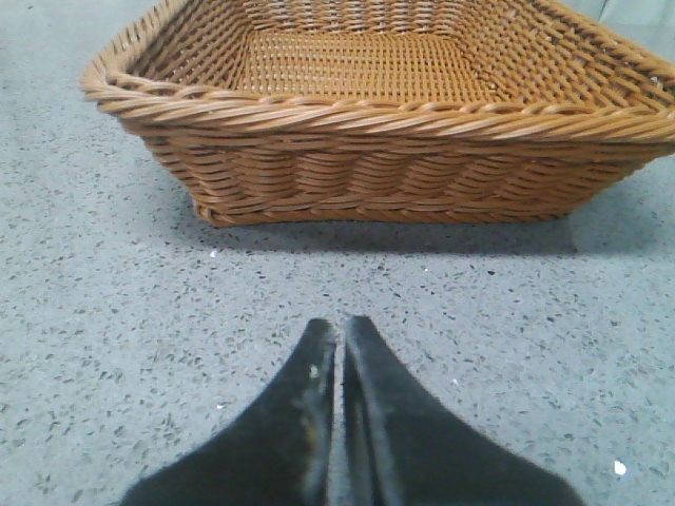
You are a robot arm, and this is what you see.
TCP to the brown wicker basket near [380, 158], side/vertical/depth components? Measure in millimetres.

17 millimetres right, 30 millimetres up, 90 millimetres forward

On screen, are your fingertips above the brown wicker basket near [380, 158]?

no

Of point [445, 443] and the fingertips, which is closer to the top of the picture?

the fingertips

